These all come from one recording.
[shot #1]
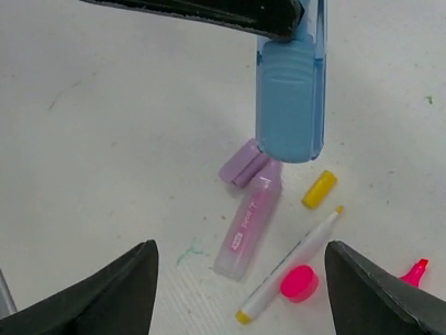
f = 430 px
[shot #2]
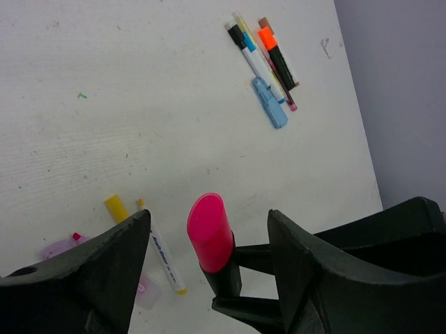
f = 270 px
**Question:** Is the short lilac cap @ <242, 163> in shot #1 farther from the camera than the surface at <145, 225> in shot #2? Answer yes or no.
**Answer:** Yes.

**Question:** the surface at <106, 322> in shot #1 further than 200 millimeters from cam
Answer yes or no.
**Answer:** No.

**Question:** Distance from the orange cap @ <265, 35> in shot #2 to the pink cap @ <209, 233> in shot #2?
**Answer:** 378 millimeters.

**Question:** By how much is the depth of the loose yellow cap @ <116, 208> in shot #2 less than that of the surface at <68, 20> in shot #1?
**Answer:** 241 millimeters.

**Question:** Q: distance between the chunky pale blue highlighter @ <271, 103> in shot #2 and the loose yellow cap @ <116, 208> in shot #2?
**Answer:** 265 millimeters.

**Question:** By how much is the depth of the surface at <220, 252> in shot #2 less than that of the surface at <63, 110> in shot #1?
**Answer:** 308 millimeters.

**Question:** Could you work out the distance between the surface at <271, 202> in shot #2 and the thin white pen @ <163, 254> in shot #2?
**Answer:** 178 millimeters.

